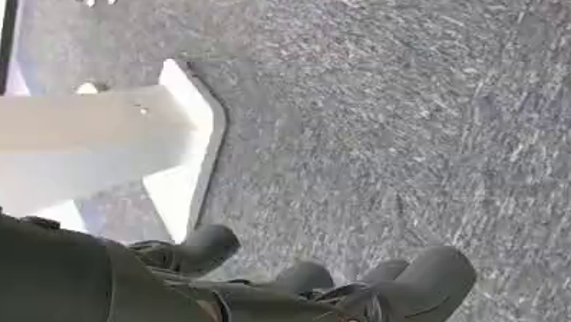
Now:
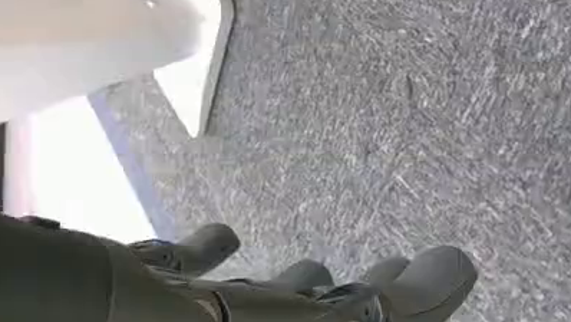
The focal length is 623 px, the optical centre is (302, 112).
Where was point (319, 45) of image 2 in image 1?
[309, 159]
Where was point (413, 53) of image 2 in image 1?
[404, 172]
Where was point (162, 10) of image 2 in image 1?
[154, 117]
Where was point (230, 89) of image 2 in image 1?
[218, 199]
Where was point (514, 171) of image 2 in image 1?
[506, 297]
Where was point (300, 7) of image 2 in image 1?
[291, 121]
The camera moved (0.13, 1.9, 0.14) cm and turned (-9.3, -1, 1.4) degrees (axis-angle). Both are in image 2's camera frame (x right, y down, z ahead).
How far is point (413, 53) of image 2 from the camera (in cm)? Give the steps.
Match in image 1: (404, 172)
Lens distortion: small
Without the rotation = (404, 172) rotated by (9.3, 1, -1.4) degrees = (415, 68)
Shift in y = 68 − 53 = 15 px
Pixels from centre = 68 − 112 = -44 px
Depth = (focal length × move down − pixels from centre × move ahead) ÷ shift = (623 × 1.9 − (-44) × 0.14) ÷ 15 = (1183.7 − (-6.16)) ÷ 15 = 1189.86 ÷ 15 = 79.3 cm
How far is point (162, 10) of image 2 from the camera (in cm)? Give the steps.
Match in image 1: (154, 117)
Lens distortion: small
Without the rotation = (154, 117) rotated by (9.3, 1, -1.4) degrees = (163, 19)
Shift in y = 19 − 10 = 9 px, too small to triangulate
Depth ≈ 120.7 cm
